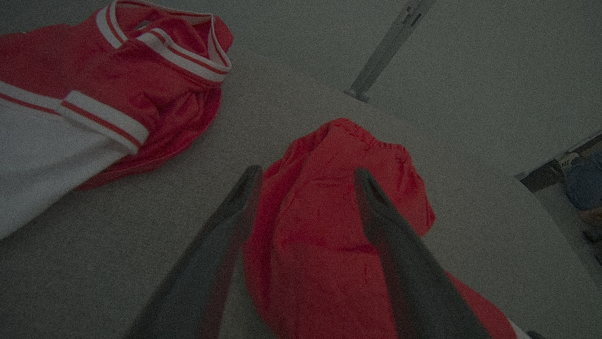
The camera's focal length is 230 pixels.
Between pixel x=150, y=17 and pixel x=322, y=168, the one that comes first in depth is pixel x=322, y=168.
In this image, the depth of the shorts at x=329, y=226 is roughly 14.9 centimetres.
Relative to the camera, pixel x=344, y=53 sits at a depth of 63.8 centimetres.
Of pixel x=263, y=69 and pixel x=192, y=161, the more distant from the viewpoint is pixel x=263, y=69.
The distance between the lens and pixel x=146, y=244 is 14.7 centimetres.
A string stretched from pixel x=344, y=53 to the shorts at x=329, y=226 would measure 60.6 centimetres.
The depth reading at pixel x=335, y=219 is 15.3 centimetres.
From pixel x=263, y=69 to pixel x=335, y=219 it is 25.8 centimetres.
